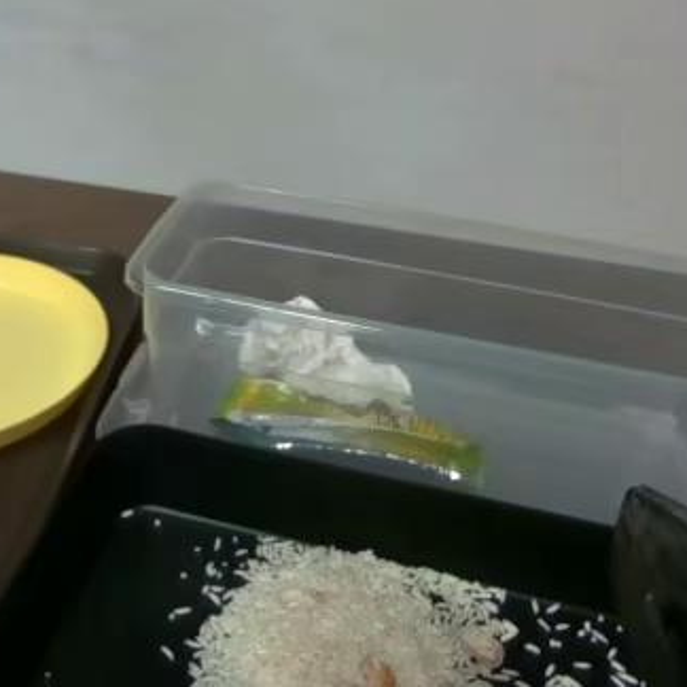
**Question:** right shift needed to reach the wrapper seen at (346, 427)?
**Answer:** yes

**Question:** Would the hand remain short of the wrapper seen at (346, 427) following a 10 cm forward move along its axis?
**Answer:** yes

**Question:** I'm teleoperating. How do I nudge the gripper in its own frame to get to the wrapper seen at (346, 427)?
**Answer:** 4.2 cm to the right / 12.8 cm down / 21.5 cm forward

